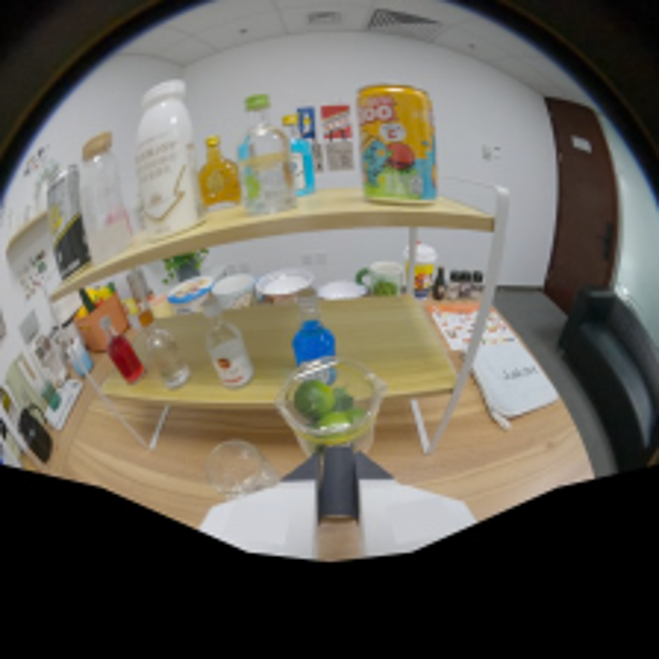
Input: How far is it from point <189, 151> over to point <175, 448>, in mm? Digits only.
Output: 442
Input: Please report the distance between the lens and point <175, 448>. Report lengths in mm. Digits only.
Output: 357
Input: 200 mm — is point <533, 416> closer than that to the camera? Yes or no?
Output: no
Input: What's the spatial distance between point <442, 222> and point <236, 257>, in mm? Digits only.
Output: 2141
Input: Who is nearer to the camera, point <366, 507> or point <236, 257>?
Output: point <366, 507>
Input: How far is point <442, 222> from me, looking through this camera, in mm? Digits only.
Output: 142
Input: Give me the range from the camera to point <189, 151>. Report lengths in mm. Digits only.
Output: 136
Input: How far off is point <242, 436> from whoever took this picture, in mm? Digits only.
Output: 384
